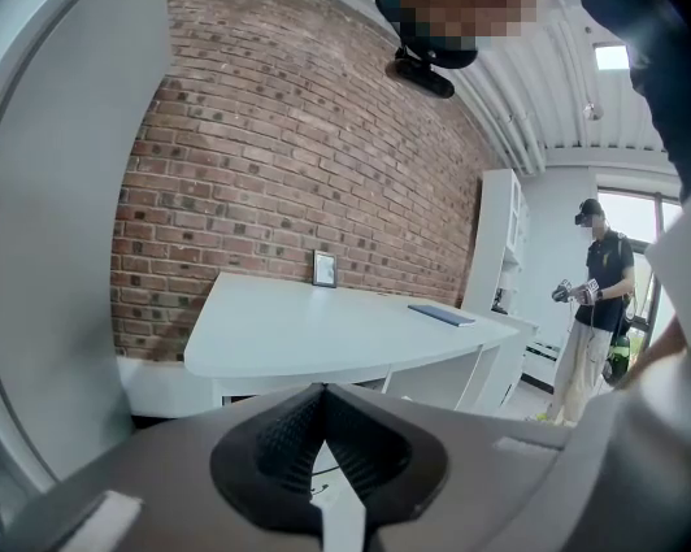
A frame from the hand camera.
- Which object, the white table near column 331, row 326 or the surface at column 491, row 175, has more distance to the camera?
- The surface at column 491, row 175
- What's the as-the-crow-flies distance from the white table near column 331, row 326 to the surface at column 385, row 217?
- About 0.782m
- How far does the camera sit from the surface at column 417, row 340?
- About 0.368m
- Taking depth into account, what's the distance between the surface at column 417, row 340 and the surface at column 491, row 379?
- About 1.413m
- What distance separates the surface at column 243, row 337 from the camera?
- About 0.221m
